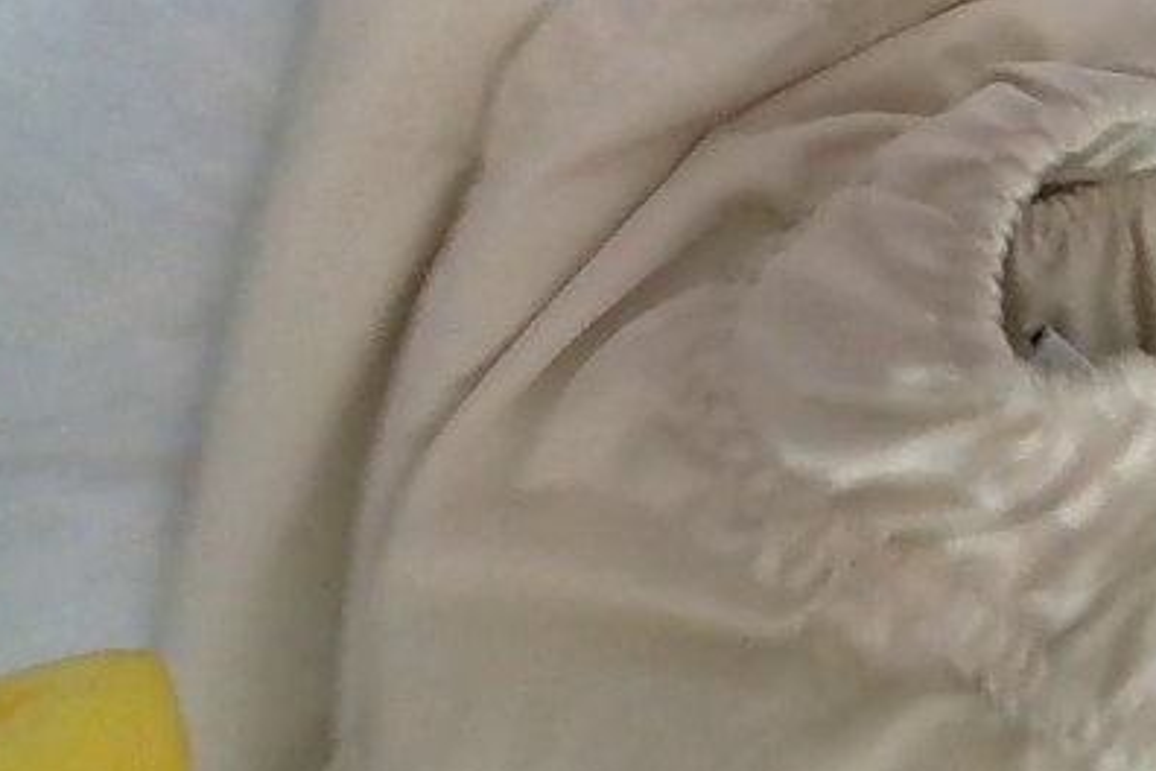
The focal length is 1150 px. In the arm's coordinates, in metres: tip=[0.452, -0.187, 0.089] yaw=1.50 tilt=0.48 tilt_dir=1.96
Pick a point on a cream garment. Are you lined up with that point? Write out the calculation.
Cream garment: pixel (667, 588)
Going straight down, the gripper lands at: (583, 493)
Gap right in the picture ≈ 0.008 m
Gap up in the picture ≈ -0.010 m
Picture right, in the arm's axes = (cos(yaw), sin(yaw)) = (cos(1.50), sin(1.50)) = (0.071, 0.997)
Picture up, in the arm's axes = (-sin(yaw), cos(yaw)) = (-0.997, 0.071)
Move = gap right × picture right + gap up × picture up = 0.008 × (0.071, 0.997) + (-0.010) × (-0.997, 0.071) = (0.011, 0.007) m
New position = tip + move = (0.452, -0.187) + (0.011, 0.007) = (0.463, -0.180) m
Length of the move = √(0.011² + 0.007²) = 0.013 m
Lined up (within 0.02 m)? 0.013 < 0.02, so yes
